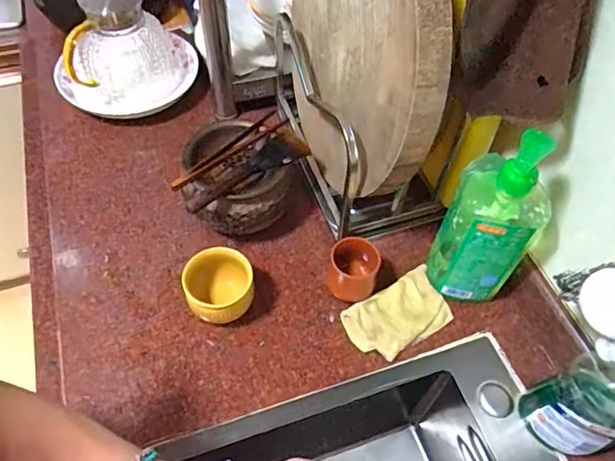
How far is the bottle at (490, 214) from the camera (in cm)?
55.9
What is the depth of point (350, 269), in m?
0.602
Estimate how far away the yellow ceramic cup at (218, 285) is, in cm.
60.8
